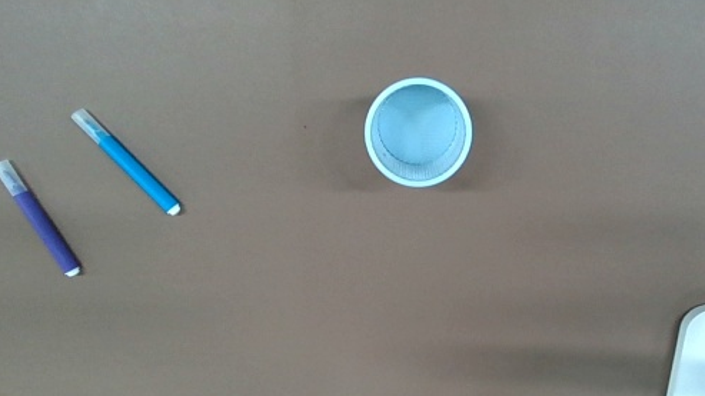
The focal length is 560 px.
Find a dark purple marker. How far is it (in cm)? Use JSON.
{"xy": [32, 210], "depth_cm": 56.8}
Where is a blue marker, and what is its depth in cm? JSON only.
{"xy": [109, 143], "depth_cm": 55.0}
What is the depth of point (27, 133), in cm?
55.3
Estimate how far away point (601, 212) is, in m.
0.58
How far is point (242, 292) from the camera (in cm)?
60.6
